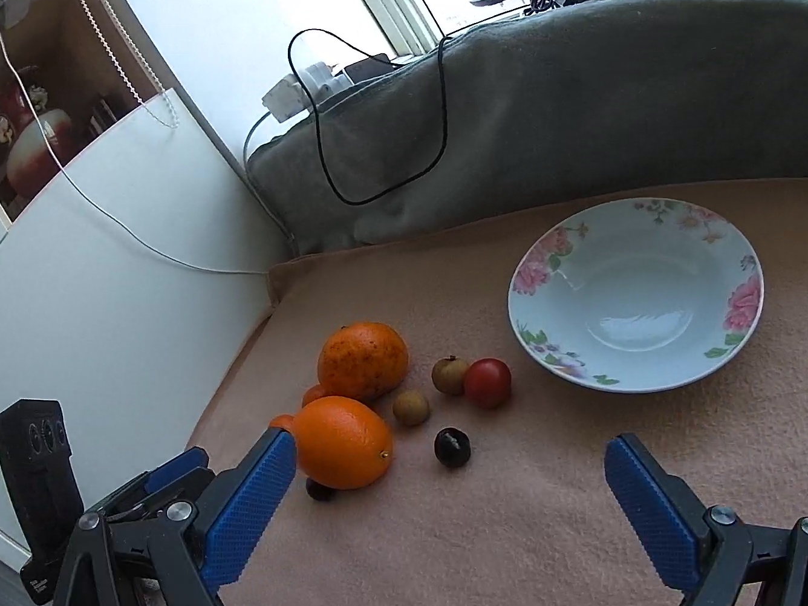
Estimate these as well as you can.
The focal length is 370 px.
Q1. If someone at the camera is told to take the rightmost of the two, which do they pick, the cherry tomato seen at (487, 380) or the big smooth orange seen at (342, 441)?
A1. the cherry tomato

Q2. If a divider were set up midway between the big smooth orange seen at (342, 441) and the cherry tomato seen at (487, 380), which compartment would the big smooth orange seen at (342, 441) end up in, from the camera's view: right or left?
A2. left

